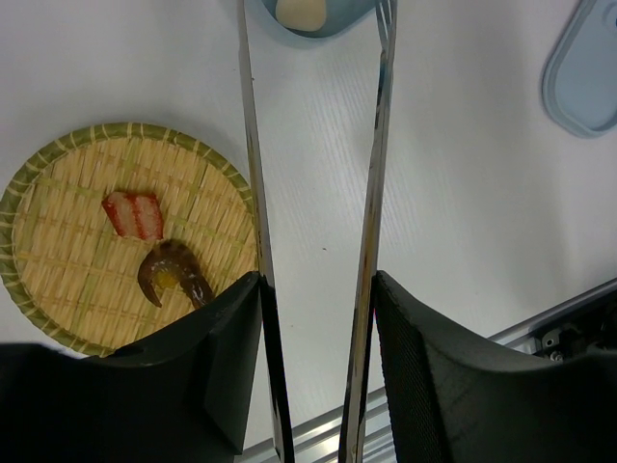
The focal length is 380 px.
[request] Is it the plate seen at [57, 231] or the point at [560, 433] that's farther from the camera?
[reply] the plate seen at [57, 231]
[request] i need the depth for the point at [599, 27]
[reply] approximately 0.321 meters
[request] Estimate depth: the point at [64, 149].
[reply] approximately 0.236 meters
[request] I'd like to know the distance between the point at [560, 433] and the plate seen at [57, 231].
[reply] approximately 0.297 meters
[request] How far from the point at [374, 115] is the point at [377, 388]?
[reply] approximately 0.262 meters
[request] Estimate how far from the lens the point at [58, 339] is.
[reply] approximately 0.267 meters
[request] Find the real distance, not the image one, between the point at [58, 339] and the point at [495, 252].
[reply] approximately 0.378 meters
